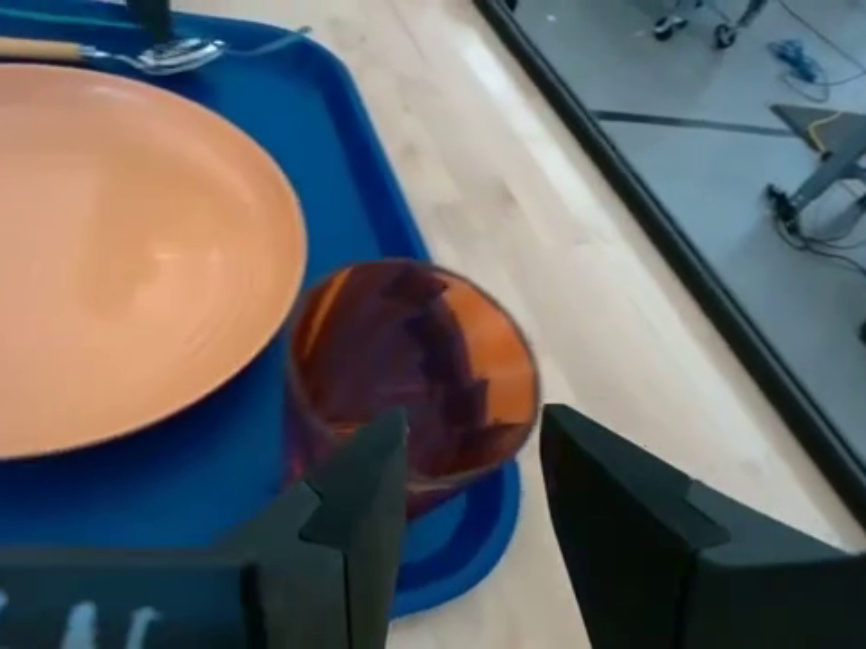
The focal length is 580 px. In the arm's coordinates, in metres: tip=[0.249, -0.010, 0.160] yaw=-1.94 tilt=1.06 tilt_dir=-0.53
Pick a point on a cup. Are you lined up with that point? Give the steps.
Cup: pixel (414, 370)
Spot straight below the gripper: (329, 620)
Gap right in the picture ≈ 0.013 m
Gap up in the picture ≈ 0.072 m
Picture right, in the arm's axes = (cos(yaw), sin(yaw)) = (cos(-1.94), sin(-1.94)) = (-0.361, -0.933)
Picture up, in the arm's axes = (-sin(yaw), cos(yaw)) = (0.933, -0.361)
Move = gap right × picture right + gap up × picture up = 0.013 × (-0.361, -0.933) + 0.072 × (0.933, -0.361) = (0.062, -0.038) m
Target = tip + move = (0.249, -0.010) + (0.062, -0.038) = (0.311, -0.048) m
Length of the move = √(0.062² + (-0.038)²) = 0.073 m
Lined up (within 0.02 m)? 0.073 ≥ 0.02, so no
